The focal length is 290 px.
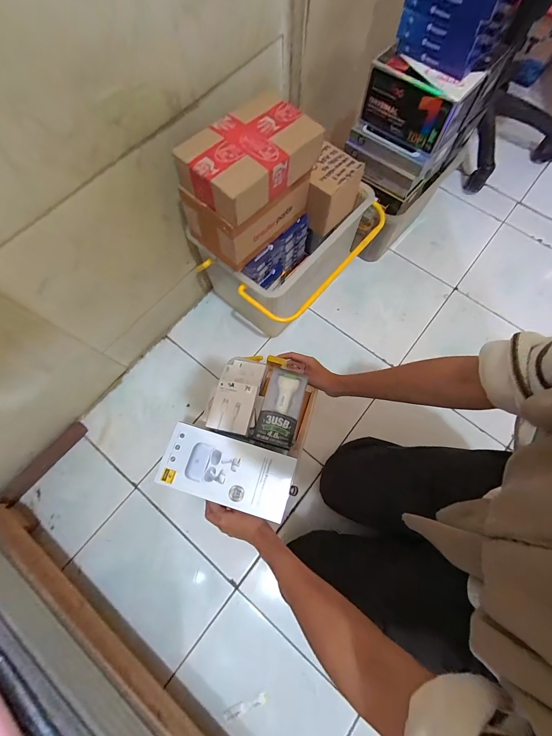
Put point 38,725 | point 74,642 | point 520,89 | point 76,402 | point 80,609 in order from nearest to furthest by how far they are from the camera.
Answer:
point 38,725
point 74,642
point 80,609
point 76,402
point 520,89

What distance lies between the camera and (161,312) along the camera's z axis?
0.718 meters

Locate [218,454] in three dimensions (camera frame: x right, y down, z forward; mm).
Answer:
(-81, 122, 415)

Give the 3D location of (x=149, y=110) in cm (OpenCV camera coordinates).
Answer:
(-17.2, -35.1, 39.9)

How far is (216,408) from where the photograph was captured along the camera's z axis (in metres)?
0.480

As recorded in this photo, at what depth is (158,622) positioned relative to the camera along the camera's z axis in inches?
23.06

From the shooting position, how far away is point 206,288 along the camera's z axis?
784 millimetres

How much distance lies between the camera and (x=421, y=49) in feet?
1.734

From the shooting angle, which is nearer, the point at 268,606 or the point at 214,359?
the point at 268,606

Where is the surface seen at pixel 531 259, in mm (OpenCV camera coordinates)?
(767, -325, 880)

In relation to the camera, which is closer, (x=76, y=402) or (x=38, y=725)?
(x=38, y=725)

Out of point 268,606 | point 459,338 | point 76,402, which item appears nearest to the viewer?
point 268,606

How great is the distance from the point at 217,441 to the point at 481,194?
3.677ft

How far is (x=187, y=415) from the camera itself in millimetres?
704

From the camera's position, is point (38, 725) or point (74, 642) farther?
point (74, 642)

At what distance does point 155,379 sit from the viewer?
2.378 feet

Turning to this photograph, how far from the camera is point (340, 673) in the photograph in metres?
0.274

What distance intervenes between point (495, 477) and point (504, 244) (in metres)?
0.791

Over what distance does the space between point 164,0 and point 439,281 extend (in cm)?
78.8

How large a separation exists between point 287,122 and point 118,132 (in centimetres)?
24.3

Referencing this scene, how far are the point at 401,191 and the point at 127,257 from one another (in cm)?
58.4

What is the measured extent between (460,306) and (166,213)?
761 mm

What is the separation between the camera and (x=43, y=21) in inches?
12.70
